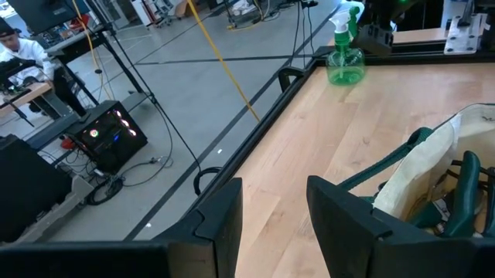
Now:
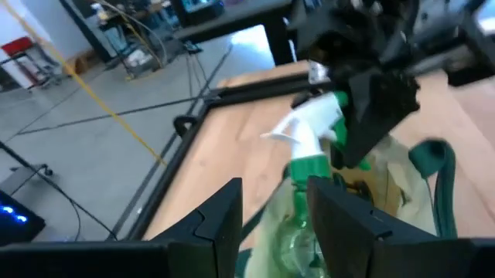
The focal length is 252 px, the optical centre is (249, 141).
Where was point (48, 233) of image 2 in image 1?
[148, 149]
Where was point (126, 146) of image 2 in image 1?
[217, 91]
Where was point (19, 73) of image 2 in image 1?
[143, 11]
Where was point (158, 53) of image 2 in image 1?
[261, 5]
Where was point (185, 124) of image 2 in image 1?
[289, 77]
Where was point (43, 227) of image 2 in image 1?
[146, 144]
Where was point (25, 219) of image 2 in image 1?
[135, 134]
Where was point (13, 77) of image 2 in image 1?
[138, 14]
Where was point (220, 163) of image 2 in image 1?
[320, 119]
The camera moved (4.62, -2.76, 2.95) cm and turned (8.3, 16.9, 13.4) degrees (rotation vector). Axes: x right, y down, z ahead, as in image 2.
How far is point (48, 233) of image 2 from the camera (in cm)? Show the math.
Same point in image 1: (148, 149)
Lens distortion: small
Without the rotation = (148, 149) rotated by (-8.3, -16.9, -13.4) degrees = (54, 229)
Parallax in x = 54 - 48 = 6 px, too small to triangulate
Depth by eye: about 194.7 cm
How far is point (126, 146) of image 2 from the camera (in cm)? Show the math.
Same point in image 1: (217, 91)
Lens distortion: small
Without the rotation = (217, 91) rotated by (-8.3, -16.9, -13.4) degrees = (130, 144)
Parallax in x = 130 - 126 = 4 px, too small to triangulate
Depth by eye: about 264.2 cm
